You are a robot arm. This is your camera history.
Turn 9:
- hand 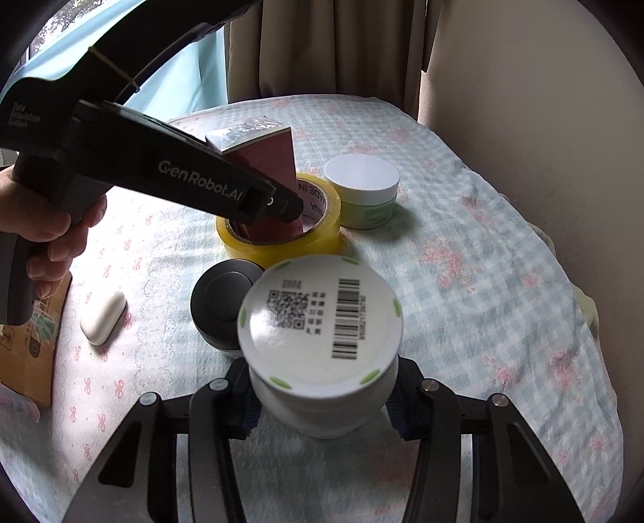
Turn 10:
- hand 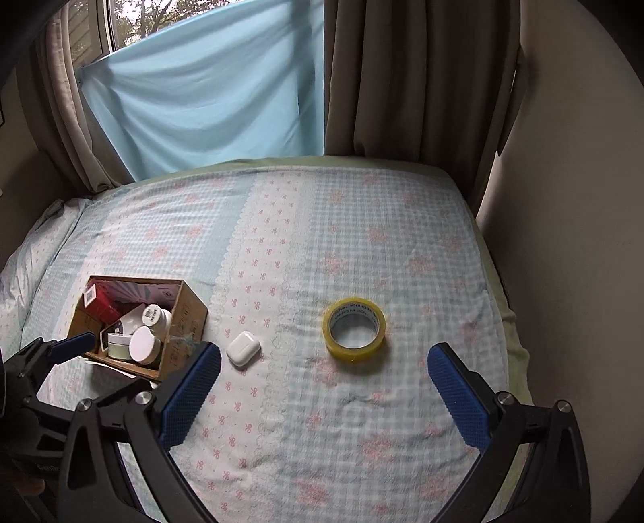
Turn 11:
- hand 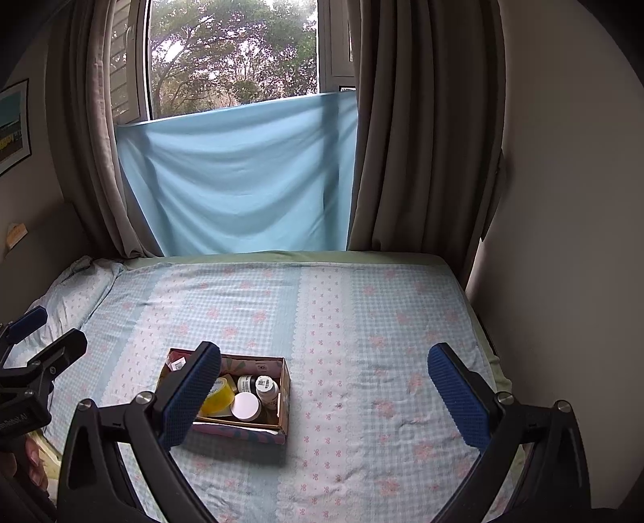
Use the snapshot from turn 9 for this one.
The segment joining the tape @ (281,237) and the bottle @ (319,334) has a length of eleven centimetres.
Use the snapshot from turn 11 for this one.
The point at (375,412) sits fifty centimetres from the camera.
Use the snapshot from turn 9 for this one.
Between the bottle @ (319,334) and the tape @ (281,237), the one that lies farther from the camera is the tape.
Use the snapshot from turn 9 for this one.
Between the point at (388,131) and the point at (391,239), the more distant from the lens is the point at (388,131).
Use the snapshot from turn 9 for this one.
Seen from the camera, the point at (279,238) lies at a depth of seventeen centimetres.
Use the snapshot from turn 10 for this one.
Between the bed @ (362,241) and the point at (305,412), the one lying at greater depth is the bed @ (362,241).
